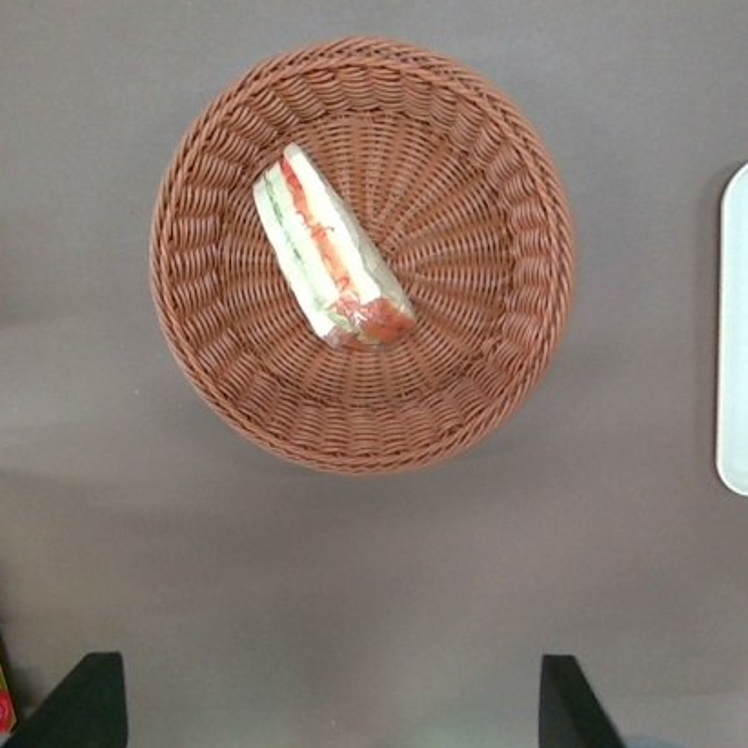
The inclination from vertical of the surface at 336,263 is 46°.
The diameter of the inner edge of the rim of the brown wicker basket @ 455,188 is 10.7 inches.
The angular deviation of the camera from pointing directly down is 13°.
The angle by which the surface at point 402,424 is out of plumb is 35°.
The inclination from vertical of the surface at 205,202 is 27°.
